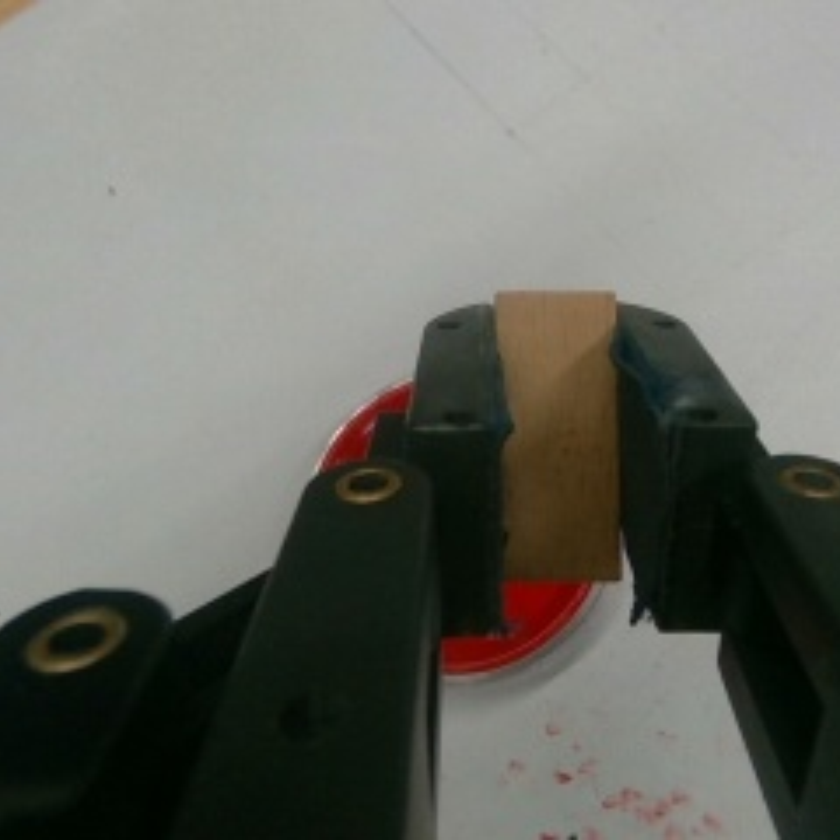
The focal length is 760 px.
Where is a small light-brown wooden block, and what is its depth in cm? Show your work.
Pixel: (554, 323)
Opposite edges: (554, 290), (562, 577)
Size in pixels = √((562 - 554)² + (577 - 290)²) = 287 px
Physical size ≈ 3.9 cm
Distance = focal length · physical size / size in pixels = 760 · 3.9 / 287 = 10.3 cm
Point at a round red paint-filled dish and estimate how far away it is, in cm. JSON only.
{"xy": [544, 603], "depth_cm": 18.5}
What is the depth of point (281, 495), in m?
0.211
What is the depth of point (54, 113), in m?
0.252
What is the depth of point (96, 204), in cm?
24.1
